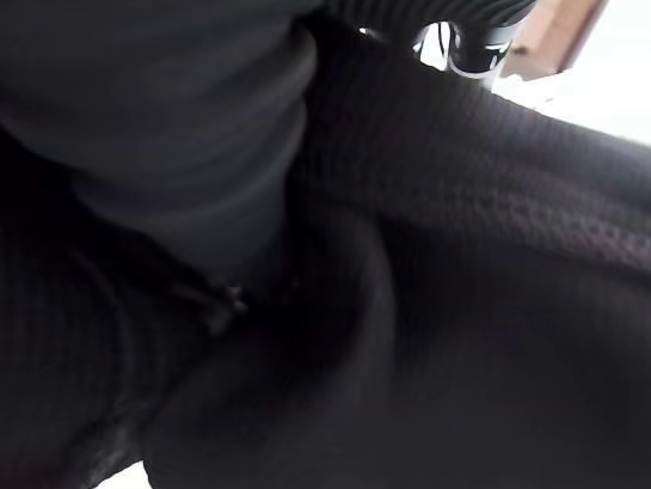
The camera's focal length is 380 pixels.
pixel x=379, y=107 distance to camera:
7.3cm
viewer distance to pixel x=235, y=475:
6.7cm
camera-to-pixel x=63, y=458 distance:
6.7cm
est. distance pixel x=45, y=267 to pixel x=235, y=475:
5.0cm
range to pixel x=36, y=420:
6.4cm
point-to-point distance pixel x=198, y=164–pixel x=379, y=107:
3.8cm
pixel x=32, y=269 to pixel x=36, y=420 straight line:
2.6cm
